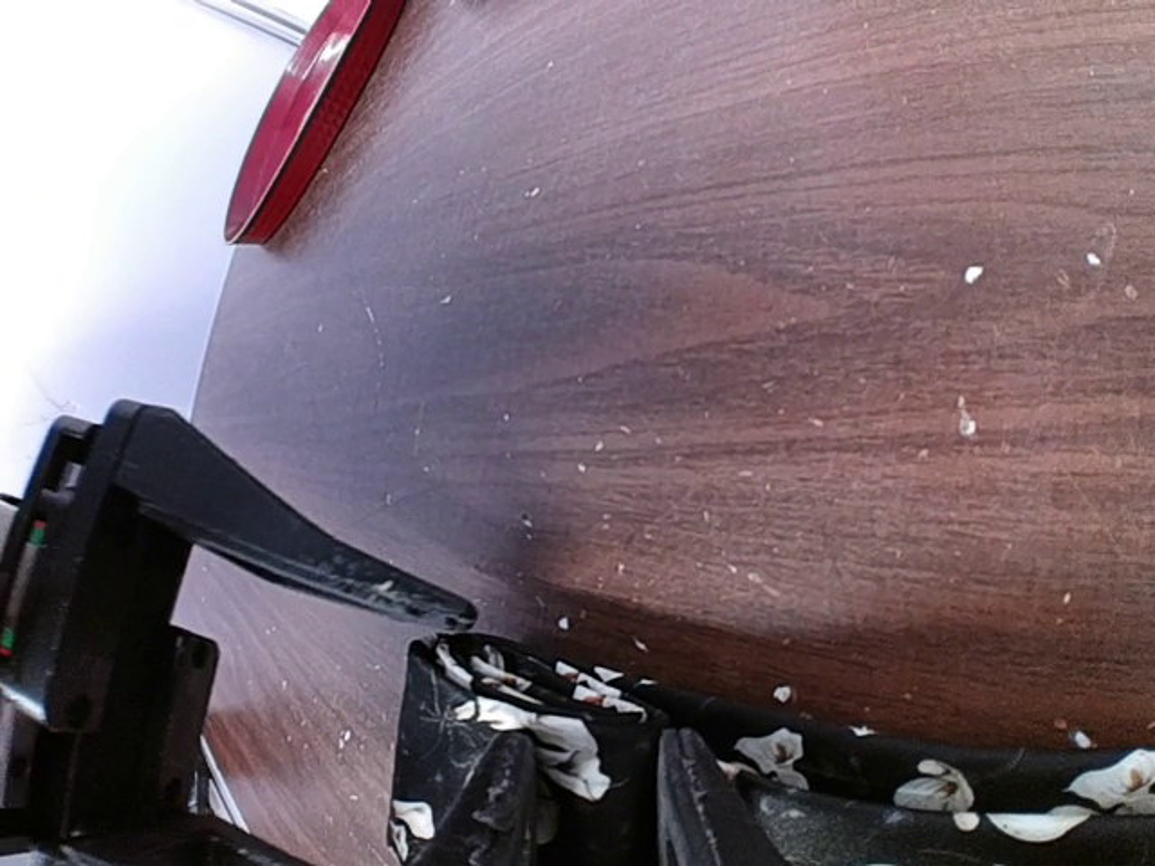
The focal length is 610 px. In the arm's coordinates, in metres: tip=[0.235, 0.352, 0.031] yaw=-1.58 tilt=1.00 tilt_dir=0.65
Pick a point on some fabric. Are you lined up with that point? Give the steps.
Fabric: at (840, 794)
Where the gripper would land if lowered straight down: (595, 759)
Error right in the picture ~ 0.034 m
Error up in the picture ~ -0.008 m
Picture right, in the arm's axes = (cos(yaw), sin(yaw)) = (cos(-1.58), sin(-1.58)) = (-0.009, -1.000)
Picture up, in the arm's axes = (-sin(yaw), cos(yaw)) = (1.000, -0.009)
Move = error right * picture right + error up * picture up = 0.034 * (-0.009, -1.000) + (-0.008) * (1.000, -0.009) = (-0.008, -0.034) m
Target = tip + move = (0.235, 0.352) + (-0.008, -0.034) = (0.227, 0.318) m
Length of the move = sqrt((-0.008)**2 + (-0.034)**2) = 0.035 m
Lined up (within 0.02 m)? 0.035 >= 0.02, so no
